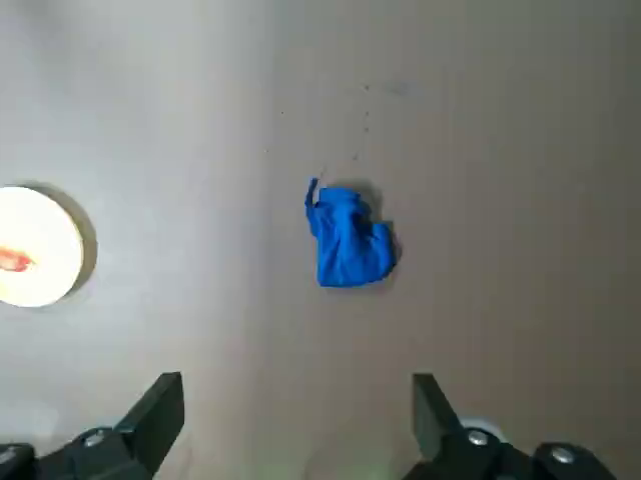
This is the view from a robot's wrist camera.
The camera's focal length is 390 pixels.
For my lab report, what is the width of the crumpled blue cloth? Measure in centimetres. 11.7 cm
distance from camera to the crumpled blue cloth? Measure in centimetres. 53.5 cm
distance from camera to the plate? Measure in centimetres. 59.3 cm
